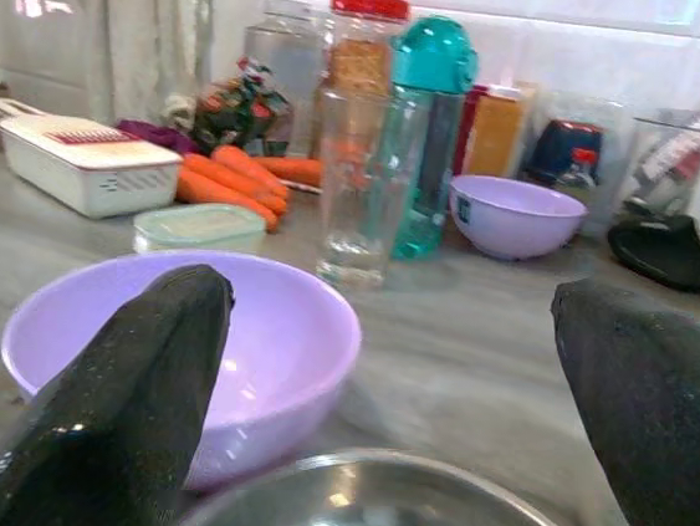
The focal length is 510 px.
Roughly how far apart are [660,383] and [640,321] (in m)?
0.010

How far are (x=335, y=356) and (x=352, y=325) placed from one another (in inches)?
0.64

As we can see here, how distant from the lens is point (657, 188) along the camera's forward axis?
0.548 metres

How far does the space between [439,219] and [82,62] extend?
920mm

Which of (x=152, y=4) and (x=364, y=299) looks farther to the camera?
(x=152, y=4)

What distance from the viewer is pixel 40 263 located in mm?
385

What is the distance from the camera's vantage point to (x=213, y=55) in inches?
34.69

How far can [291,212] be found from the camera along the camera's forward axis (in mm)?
565

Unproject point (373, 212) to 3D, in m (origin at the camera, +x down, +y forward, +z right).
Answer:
(-0.040, 0.394, 0.018)

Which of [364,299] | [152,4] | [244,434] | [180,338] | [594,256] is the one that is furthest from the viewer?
[152,4]

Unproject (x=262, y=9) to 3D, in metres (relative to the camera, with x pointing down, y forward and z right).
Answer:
(-0.374, 0.745, -0.128)

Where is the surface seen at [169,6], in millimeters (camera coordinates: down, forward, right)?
(-422, 835, -297)

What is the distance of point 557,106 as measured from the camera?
599 millimetres

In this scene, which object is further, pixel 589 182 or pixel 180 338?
pixel 589 182

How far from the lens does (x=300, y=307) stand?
268mm

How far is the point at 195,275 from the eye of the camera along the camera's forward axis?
8.8 centimetres

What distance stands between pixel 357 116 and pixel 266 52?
1.478 feet

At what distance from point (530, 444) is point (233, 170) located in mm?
437

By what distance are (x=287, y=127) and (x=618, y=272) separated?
1.497ft

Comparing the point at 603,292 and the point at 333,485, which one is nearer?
the point at 603,292

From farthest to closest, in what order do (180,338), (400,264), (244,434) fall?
(400,264) → (244,434) → (180,338)

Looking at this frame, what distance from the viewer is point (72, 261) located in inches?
15.54

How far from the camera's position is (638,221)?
528 mm
